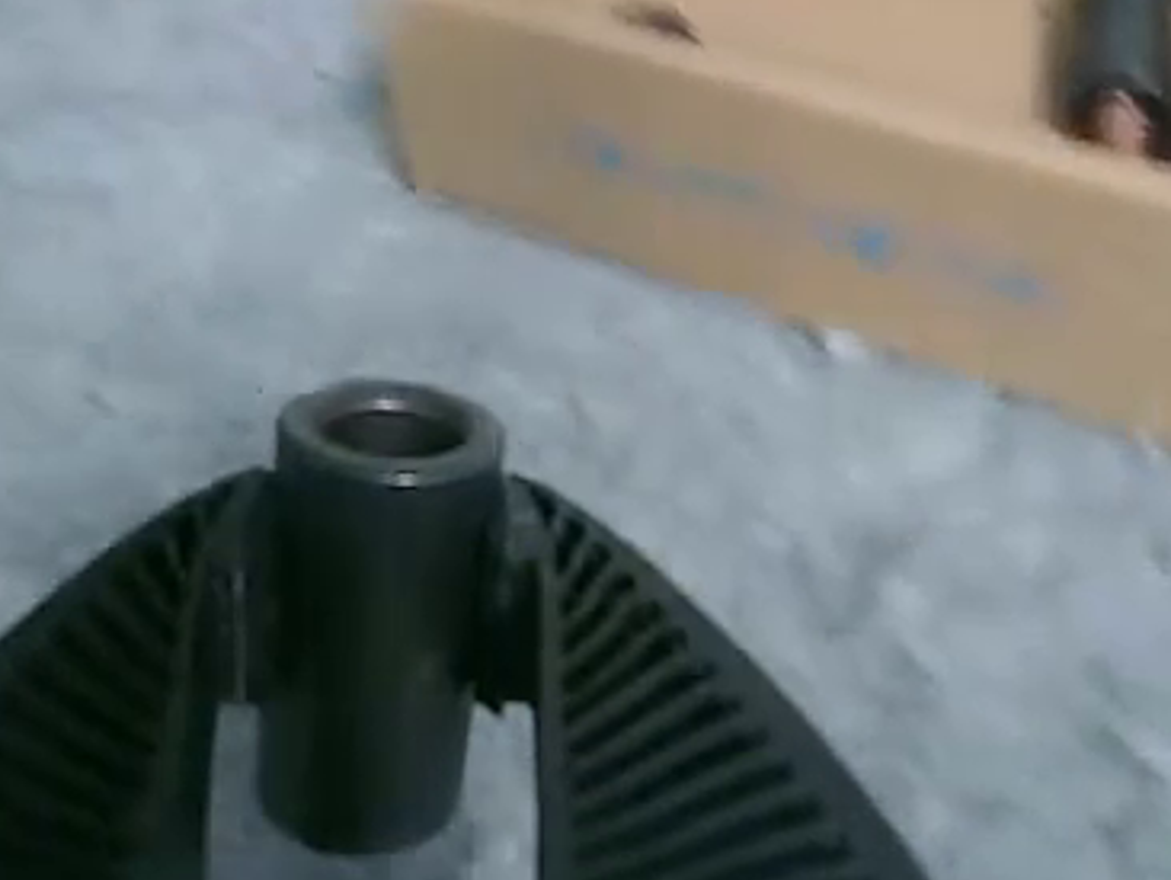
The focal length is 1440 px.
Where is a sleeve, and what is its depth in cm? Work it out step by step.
Pixel: (369, 641)
Opposite edges: (322, 850), (403, 380)
Size in the image = sqrt((403 - 322)**2 + (850 - 380)**2) = 477 px
True size ~ 4.2 cm
Depth = focal length * true size / size in the image = 1440 * 4.2 / 477 = 12.7 cm
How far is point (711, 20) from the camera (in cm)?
31.6
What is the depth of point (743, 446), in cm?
23.7
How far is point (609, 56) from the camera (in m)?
0.24
